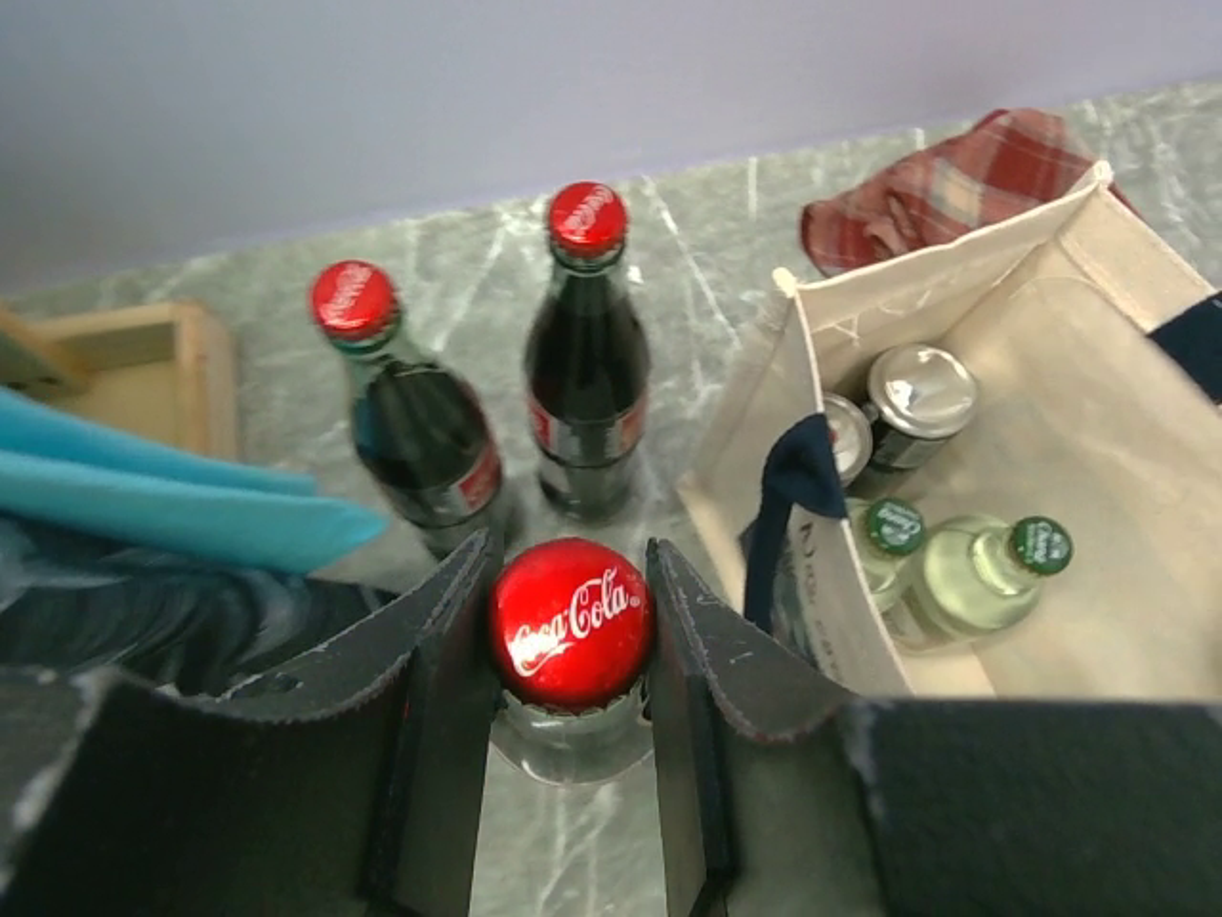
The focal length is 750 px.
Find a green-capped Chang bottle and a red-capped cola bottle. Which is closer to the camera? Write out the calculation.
Green-capped Chang bottle: at (974, 583), depth ≈ 36.5 cm
Red-capped cola bottle: at (587, 352), depth ≈ 30.7 cm
Depths: 30.7 < 36.5
Closer: red-capped cola bottle
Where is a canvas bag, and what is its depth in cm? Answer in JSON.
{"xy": [1093, 434], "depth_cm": 34.9}
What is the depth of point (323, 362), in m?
0.54
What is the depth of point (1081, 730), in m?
0.03
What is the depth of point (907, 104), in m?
0.61
